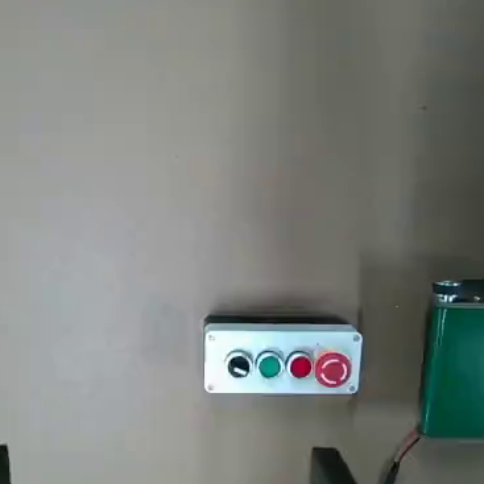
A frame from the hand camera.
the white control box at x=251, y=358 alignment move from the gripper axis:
Right 2.6 inches and down 2.9 inches
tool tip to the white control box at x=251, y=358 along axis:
15.5 inches
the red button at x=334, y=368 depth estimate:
21.3 inches
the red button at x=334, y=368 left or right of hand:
Right
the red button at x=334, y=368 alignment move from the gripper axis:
Right 6.1 inches and down 3.2 inches
